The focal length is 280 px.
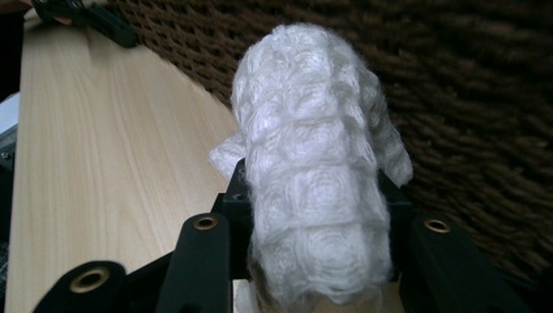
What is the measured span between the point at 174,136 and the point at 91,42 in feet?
0.596

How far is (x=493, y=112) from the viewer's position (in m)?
0.073

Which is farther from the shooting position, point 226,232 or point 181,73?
point 181,73

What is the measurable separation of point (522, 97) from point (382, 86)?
0.102ft

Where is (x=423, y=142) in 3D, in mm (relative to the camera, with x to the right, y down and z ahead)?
(50, -5, 97)

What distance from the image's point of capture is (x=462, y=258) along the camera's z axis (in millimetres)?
58

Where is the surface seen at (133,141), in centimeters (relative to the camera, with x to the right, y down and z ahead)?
(-10.3, -1.1, 20.4)

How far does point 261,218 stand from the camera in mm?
66

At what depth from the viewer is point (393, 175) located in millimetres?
89

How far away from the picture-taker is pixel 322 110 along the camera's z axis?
67 mm

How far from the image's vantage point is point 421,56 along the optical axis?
76mm

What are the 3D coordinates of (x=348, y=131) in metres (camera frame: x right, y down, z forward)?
(0.017, -0.006, 0.066)

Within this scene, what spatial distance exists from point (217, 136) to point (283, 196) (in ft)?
0.456

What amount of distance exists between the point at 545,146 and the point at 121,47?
0.318 metres

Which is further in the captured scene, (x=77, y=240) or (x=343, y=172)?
(x=77, y=240)

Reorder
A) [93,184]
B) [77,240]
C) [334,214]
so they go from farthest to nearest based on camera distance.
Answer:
[93,184]
[77,240]
[334,214]

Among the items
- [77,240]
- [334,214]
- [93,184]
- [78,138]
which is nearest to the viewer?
[334,214]

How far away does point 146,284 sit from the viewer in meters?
0.063

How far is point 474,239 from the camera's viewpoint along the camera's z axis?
0.091 meters

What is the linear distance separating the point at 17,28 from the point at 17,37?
0.050ft

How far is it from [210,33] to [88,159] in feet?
0.427

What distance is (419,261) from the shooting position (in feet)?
0.203
